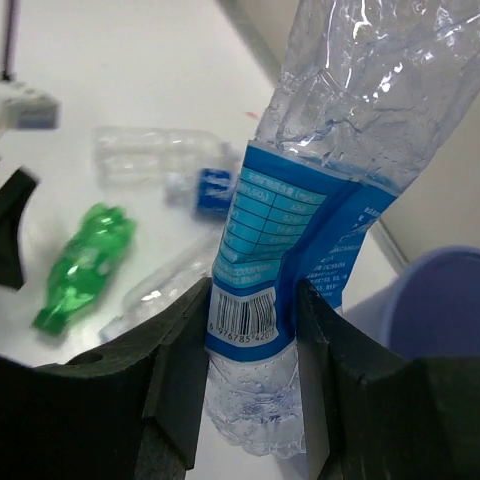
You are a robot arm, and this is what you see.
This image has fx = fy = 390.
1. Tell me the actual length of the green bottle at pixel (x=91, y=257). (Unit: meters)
close to 0.160 meters
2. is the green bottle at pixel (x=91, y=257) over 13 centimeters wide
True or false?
False
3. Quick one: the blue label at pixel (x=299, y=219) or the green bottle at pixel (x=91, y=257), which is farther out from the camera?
The green bottle sits farther back.
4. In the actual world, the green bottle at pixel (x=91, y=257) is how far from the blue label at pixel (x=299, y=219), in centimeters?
It comes to 37.2 centimeters.
